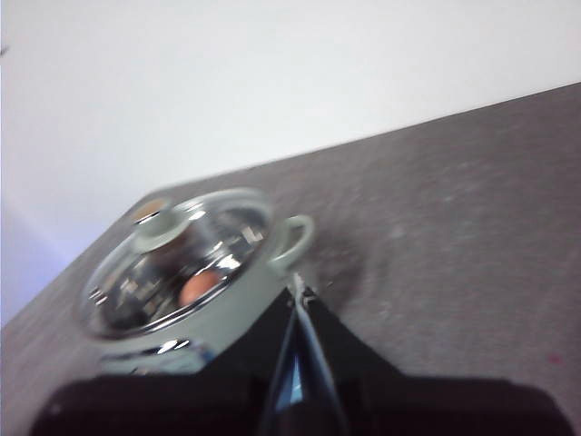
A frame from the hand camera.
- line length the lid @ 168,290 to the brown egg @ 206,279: 55 mm.
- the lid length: 226 mm.
